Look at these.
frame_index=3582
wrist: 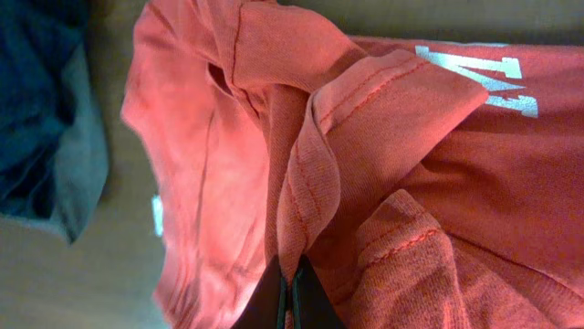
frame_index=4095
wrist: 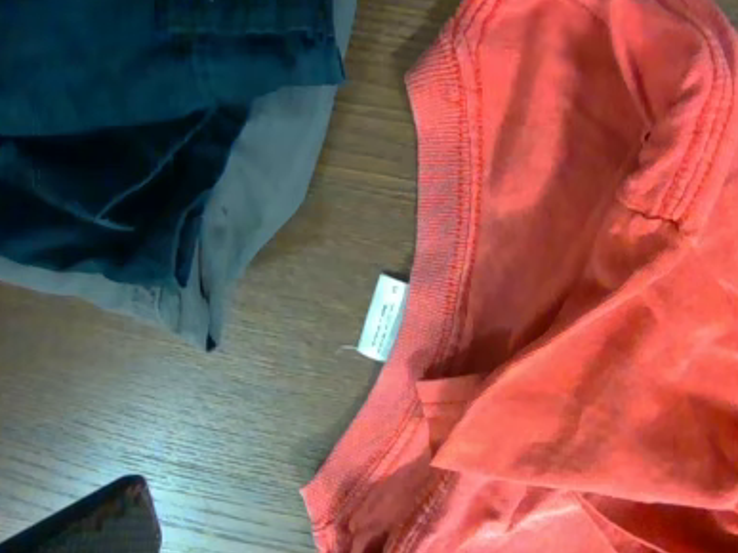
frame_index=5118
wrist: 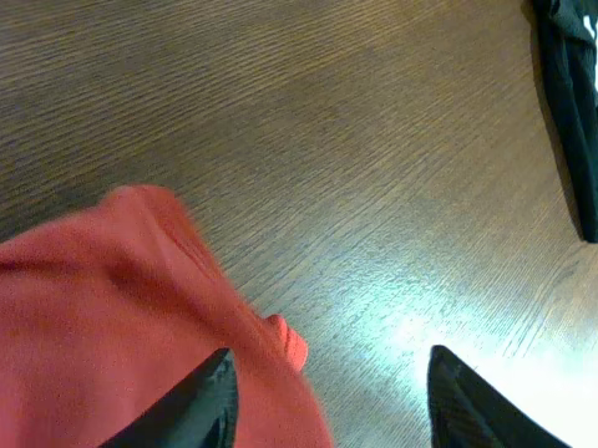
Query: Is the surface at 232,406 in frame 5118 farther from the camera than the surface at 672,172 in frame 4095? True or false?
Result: False
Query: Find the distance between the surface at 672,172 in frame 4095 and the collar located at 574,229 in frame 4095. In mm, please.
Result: 47
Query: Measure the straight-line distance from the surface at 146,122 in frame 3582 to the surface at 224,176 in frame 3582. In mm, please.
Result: 68
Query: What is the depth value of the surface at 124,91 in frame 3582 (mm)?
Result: 219
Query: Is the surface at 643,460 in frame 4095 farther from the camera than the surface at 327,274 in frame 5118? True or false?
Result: False
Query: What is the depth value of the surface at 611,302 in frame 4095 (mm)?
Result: 183
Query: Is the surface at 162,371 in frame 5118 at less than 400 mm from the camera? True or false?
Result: True
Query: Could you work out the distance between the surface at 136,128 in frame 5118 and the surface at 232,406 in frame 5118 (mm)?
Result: 148
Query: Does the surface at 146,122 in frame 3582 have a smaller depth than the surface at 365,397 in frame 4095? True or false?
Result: True
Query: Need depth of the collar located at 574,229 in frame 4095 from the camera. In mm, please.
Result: 208
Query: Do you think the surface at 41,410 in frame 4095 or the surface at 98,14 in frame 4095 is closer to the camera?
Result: surface at 98,14 in frame 4095
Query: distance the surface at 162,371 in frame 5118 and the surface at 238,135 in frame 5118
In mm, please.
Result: 122
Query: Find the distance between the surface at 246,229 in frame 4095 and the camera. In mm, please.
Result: 217
